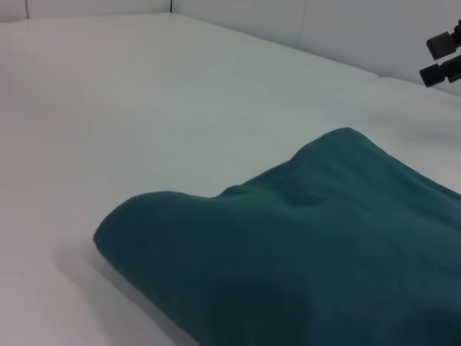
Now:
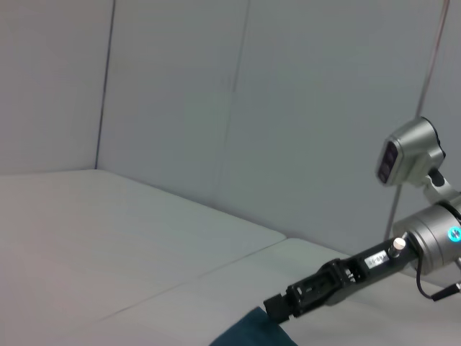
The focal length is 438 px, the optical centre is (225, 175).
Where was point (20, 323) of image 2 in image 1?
[109, 133]
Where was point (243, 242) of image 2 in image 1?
[330, 79]
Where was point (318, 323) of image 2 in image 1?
[413, 150]
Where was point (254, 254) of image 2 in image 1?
[342, 89]
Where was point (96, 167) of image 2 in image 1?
[171, 10]
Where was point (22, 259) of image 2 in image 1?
[106, 83]
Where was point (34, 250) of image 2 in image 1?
[116, 77]
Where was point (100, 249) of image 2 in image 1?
[180, 79]
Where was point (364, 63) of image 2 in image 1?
out of view
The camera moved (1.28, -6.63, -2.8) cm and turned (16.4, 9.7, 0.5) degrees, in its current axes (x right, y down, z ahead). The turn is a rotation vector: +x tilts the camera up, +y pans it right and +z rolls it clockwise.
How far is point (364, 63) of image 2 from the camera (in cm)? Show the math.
In image 1: out of view, so can't triangulate
Estimated depth ≈ 78.2 cm
